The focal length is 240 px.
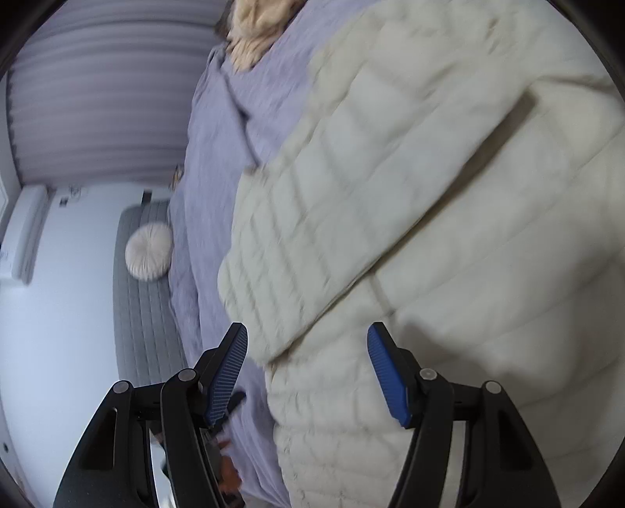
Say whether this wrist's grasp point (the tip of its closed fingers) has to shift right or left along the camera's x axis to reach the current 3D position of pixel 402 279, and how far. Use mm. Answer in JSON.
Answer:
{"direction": "right", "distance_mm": 47}

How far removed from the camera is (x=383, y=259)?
0.415ft

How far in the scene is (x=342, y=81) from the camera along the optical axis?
0.489 feet

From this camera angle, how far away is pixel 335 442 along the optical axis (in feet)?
0.434

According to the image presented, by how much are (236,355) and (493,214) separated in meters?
0.127

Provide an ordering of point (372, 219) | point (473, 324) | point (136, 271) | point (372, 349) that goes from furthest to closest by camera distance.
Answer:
point (136, 271)
point (372, 219)
point (372, 349)
point (473, 324)

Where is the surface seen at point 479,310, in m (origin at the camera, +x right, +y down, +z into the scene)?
(0.069, 0.018, 0.077)

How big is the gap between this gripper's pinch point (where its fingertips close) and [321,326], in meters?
0.037

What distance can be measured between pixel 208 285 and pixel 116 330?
3.453ft

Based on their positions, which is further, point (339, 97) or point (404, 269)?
point (339, 97)

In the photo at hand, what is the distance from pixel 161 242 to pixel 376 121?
4.589 feet

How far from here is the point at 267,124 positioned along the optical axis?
0.289 m

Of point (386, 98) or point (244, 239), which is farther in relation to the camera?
point (244, 239)

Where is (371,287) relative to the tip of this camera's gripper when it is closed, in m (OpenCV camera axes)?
(0.035, -0.024, 0.003)

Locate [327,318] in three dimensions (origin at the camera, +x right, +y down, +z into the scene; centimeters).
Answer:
(1.4, 3.6, 16.0)

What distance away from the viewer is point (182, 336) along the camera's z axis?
38.53 inches

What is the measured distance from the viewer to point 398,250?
118 millimetres

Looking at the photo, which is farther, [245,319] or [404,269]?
[245,319]

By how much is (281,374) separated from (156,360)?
1.204 metres

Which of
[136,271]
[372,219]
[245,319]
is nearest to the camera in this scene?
[372,219]

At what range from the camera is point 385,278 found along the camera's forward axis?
0.124 meters

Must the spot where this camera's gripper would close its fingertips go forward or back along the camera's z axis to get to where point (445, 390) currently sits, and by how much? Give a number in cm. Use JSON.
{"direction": "back", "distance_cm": 6.7}

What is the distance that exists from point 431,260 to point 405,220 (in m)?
0.025

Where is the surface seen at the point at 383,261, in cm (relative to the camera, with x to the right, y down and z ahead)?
(4.2, -0.2, 12.6)

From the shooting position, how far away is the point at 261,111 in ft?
1.011

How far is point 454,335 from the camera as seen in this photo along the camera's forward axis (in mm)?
86

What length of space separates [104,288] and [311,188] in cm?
169.2
